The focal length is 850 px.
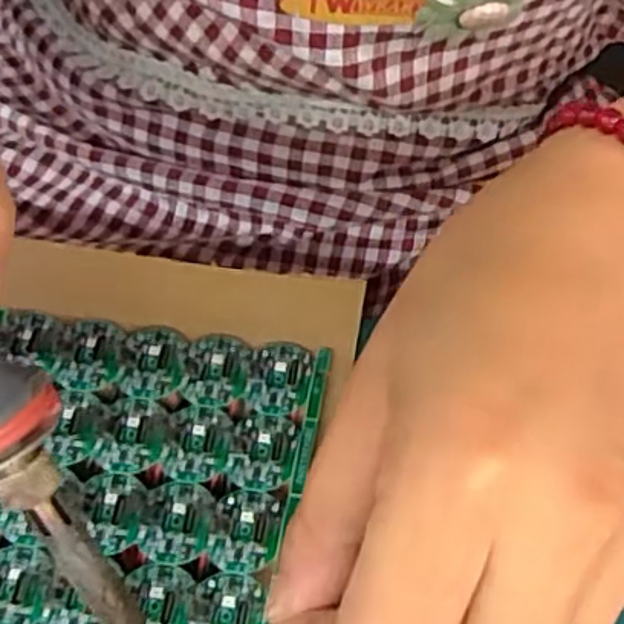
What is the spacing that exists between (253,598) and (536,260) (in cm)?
11.9

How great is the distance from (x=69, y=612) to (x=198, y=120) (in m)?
0.210

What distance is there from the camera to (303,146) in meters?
0.356

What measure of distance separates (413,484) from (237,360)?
0.119m

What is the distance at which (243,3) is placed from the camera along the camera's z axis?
0.250m

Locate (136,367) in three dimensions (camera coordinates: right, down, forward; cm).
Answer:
(-4.9, 1.6, 25.6)

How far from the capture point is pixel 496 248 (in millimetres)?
166

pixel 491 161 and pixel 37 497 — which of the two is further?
pixel 491 161

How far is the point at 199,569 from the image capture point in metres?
0.230

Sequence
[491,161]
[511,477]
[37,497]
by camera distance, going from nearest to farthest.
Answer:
[511,477]
[37,497]
[491,161]

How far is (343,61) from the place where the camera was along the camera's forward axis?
266 mm

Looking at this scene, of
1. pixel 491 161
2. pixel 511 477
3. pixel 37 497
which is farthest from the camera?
pixel 491 161

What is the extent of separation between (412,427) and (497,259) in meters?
0.039

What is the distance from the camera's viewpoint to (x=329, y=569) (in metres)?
0.176

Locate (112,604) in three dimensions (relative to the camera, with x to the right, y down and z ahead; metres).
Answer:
(-0.043, 0.065, 0.199)

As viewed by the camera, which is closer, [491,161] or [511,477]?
[511,477]

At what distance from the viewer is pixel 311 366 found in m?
0.253

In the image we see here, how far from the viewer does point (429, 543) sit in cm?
14.1

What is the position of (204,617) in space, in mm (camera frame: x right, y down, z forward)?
(-26, 78, 224)

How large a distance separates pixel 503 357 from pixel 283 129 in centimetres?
22.9

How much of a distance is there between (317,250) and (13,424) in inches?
8.51

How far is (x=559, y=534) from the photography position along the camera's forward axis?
0.458ft
